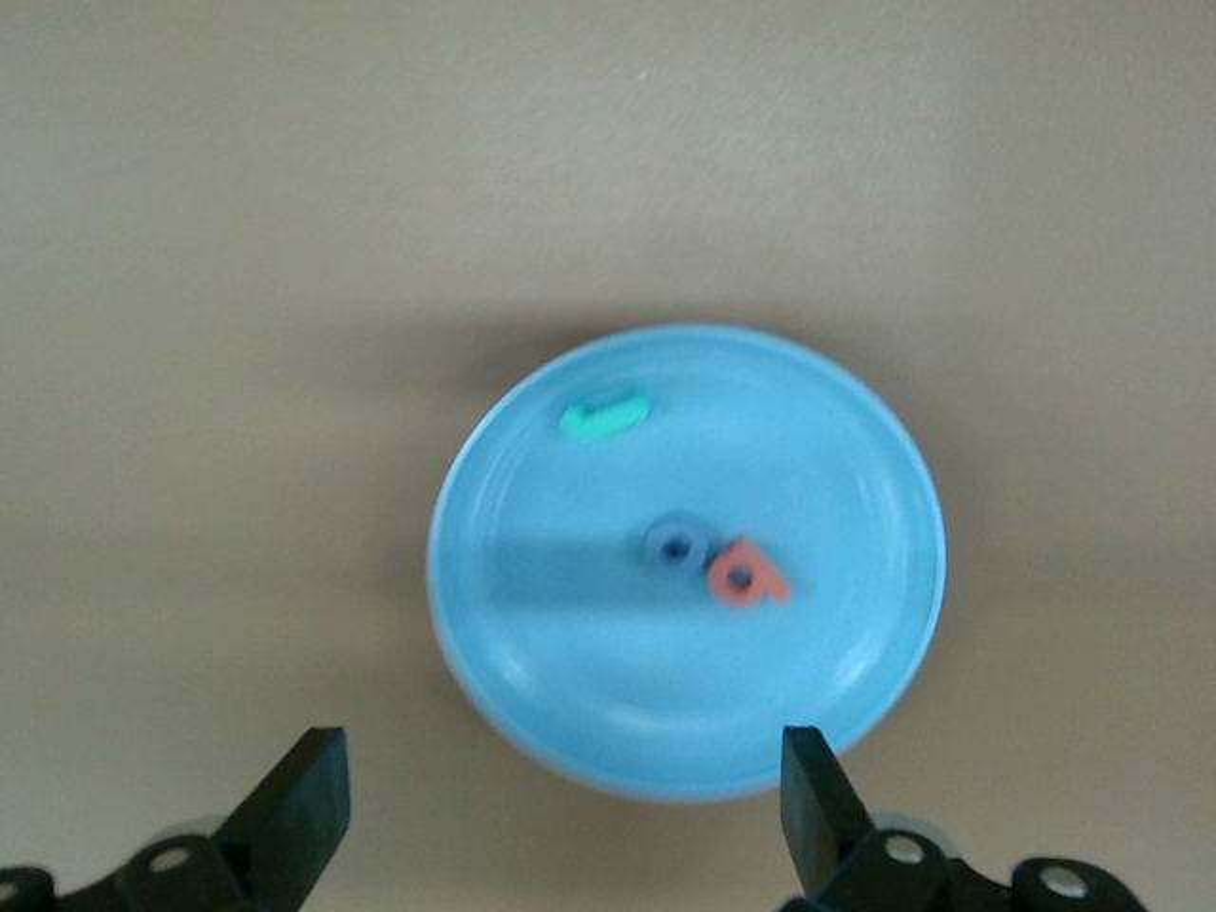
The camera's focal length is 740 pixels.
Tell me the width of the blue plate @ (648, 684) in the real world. About 198 mm.
